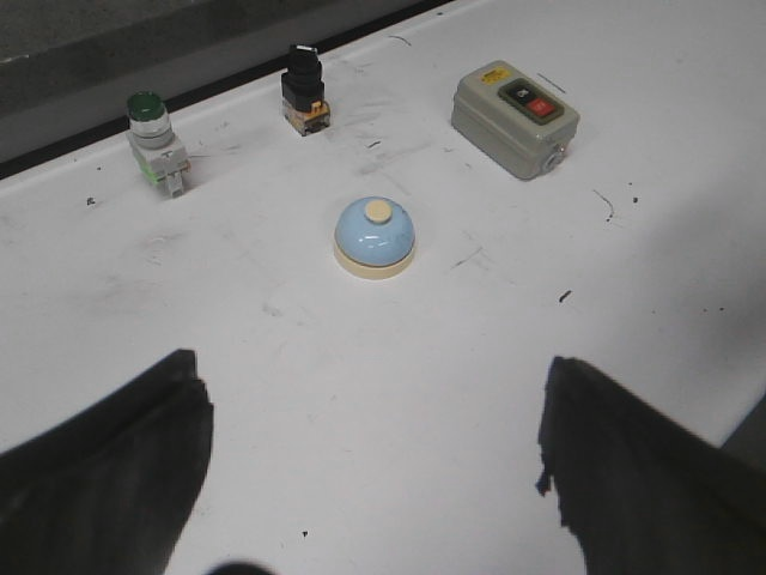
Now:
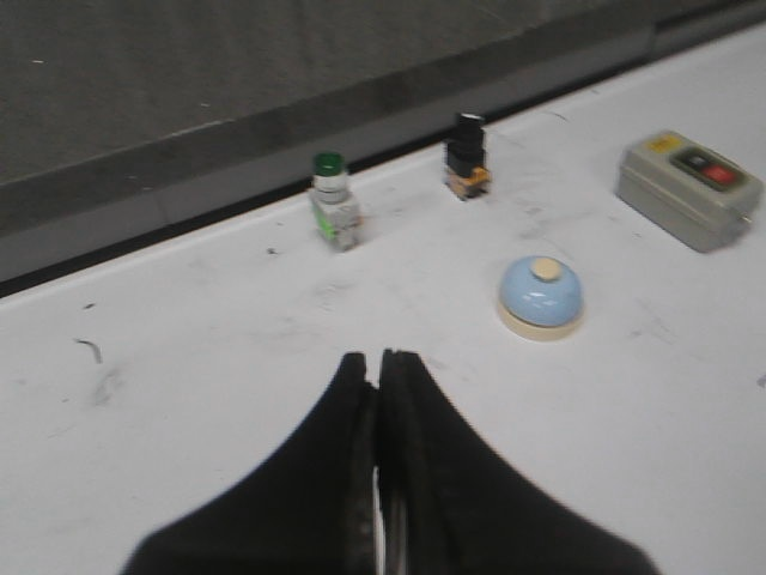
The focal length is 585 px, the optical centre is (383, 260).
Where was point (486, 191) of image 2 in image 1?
[327, 124]
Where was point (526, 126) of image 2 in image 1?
[368, 51]
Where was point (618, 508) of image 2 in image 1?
[436, 432]
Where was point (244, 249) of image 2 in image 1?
[60, 199]
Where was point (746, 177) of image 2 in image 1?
[564, 109]
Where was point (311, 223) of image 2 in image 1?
[135, 167]
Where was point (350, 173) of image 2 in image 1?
[177, 109]
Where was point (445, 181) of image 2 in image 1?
[285, 113]
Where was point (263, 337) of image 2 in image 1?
[86, 297]
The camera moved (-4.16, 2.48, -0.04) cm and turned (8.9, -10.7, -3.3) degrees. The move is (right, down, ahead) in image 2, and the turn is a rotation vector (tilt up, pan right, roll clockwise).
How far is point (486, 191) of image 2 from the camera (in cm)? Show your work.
In image 1: (327, 124)
Lens distortion: small
With the camera's turn undone = (327, 124) rotated by (-8.9, 10.7, 3.3) degrees = (442, 218)
Disparity in x = 442 - 486 = -44 px
Pixels from centre = 442 - 383 = 59 px
Depth = (focal length * move right - pixels from centre * move ahead) / disparity = (585 * (-4.16) - 59 * (-0.04)) / (-44) = (-2433.6 - (-2.36)) / (-44) = -2431.24 / (-44) = 55.3 cm
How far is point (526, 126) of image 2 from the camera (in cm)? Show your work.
In image 1: (368, 51)
Lens distortion: small
With the camera's turn undone = (368, 51) rotated by (-8.9, 10.7, 3.3) degrees = (486, 149)
Disparity in x = 486 - 526 = -40 px
Pixels from centre = 486 - 383 = 103 px
Depth = (focal length * move right - pixels from centre * move ahead) / disparity = (585 * (-4.16) - 103 * (-0.04)) / (-40) = (-2433.6 - (-4.12)) / (-40) = -2429.48 / (-40) = 60.7 cm
